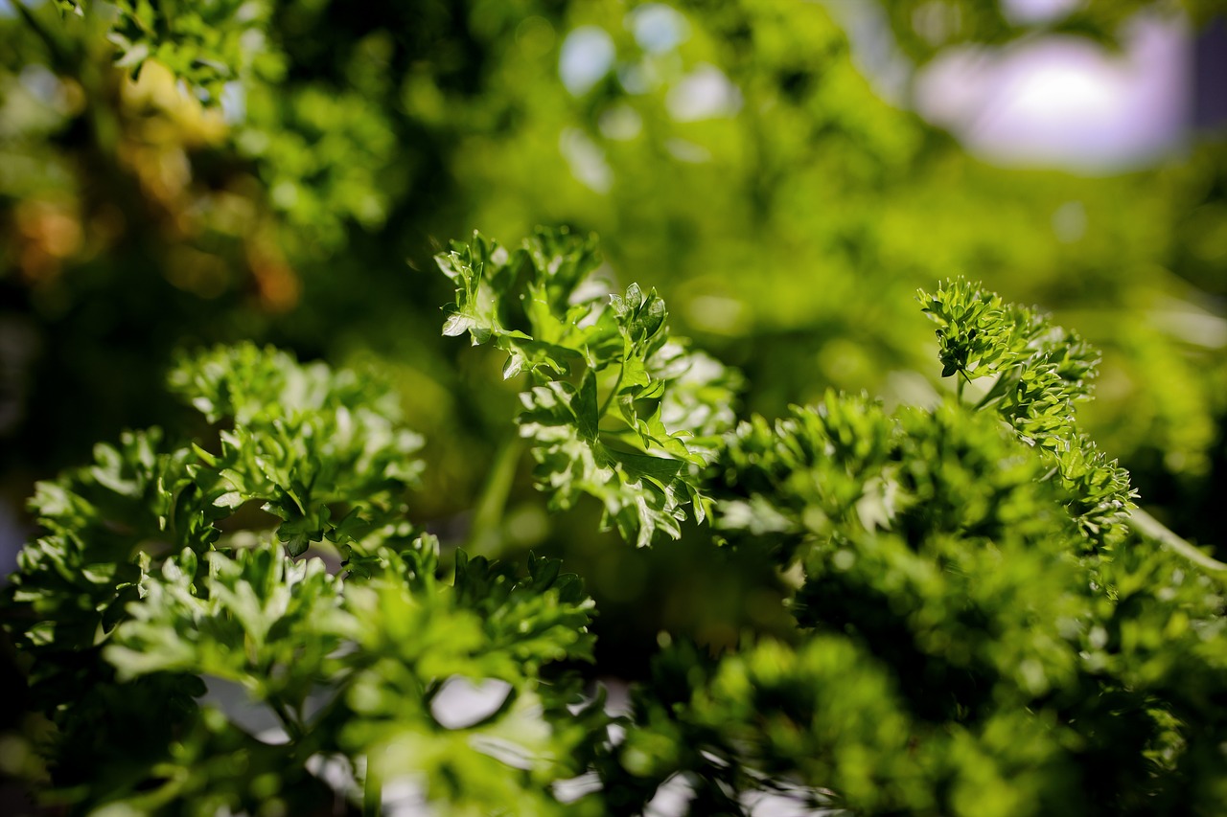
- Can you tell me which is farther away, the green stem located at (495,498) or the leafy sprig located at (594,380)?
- the green stem
